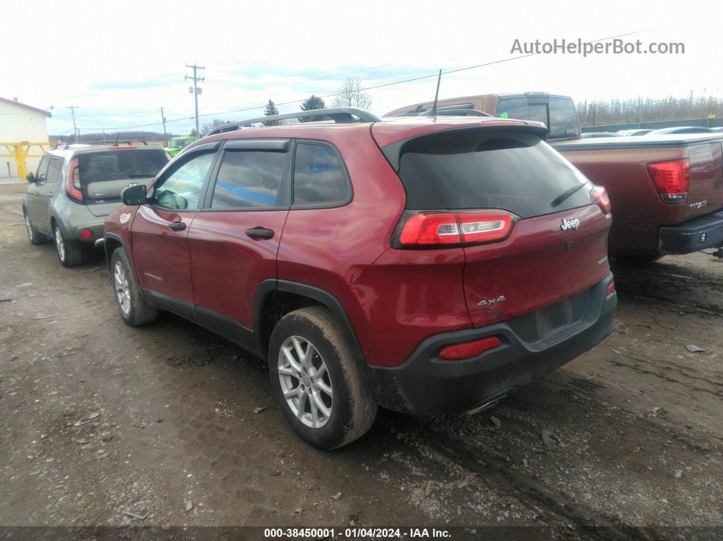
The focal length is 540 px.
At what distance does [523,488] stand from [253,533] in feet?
4.32

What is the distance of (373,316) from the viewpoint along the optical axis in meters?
2.54

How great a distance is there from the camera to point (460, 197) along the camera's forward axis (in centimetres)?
252

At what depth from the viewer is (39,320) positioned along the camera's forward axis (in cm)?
564

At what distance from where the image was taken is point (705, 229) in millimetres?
4582

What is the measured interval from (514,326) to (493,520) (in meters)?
0.89

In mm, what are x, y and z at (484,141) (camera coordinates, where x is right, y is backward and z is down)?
(638, -2807, -671)

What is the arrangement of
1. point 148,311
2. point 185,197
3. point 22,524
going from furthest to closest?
point 148,311
point 185,197
point 22,524

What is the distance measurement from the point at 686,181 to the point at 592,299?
2229mm

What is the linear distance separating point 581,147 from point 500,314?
3.47 meters

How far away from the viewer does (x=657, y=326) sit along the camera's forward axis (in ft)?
15.3

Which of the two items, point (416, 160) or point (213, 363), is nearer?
point (416, 160)

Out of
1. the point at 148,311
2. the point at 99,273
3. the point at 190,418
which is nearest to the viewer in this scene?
the point at 190,418

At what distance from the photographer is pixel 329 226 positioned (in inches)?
109

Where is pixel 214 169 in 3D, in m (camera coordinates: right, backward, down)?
(-1.05, -3.85, -0.72)

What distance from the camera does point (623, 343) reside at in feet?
14.3

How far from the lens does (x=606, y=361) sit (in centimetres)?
406

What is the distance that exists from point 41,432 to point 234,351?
155 centimetres

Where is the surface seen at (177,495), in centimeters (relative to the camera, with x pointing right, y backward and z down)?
(-94, -276, 115)

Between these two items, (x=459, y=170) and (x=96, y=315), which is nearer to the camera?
(x=459, y=170)

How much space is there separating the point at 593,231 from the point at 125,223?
156 inches

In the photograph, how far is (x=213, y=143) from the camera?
156 inches

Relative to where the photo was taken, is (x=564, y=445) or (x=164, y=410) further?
(x=164, y=410)
